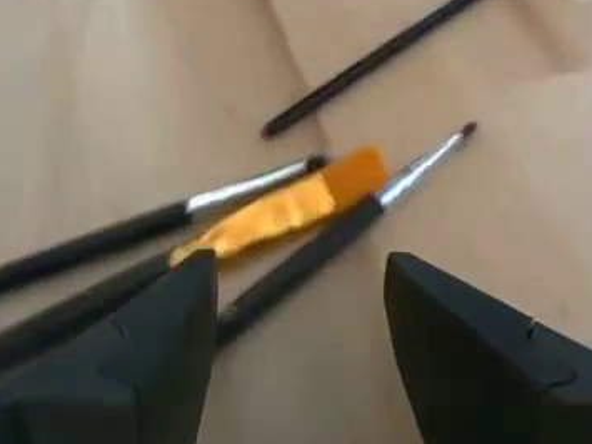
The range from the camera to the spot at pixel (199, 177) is fourteen centimetres.
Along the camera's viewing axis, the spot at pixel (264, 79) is sixteen centimetres out.
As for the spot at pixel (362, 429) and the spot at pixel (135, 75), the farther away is the spot at pixel (135, 75).
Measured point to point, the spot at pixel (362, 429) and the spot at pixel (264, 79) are ten centimetres apart.
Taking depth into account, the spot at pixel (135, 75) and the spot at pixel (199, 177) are four centimetres apart.
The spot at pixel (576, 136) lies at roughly fifteen centimetres from the camera.
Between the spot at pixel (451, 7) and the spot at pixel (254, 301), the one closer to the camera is the spot at pixel (254, 301).
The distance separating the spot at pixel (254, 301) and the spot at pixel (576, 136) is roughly ten centimetres.
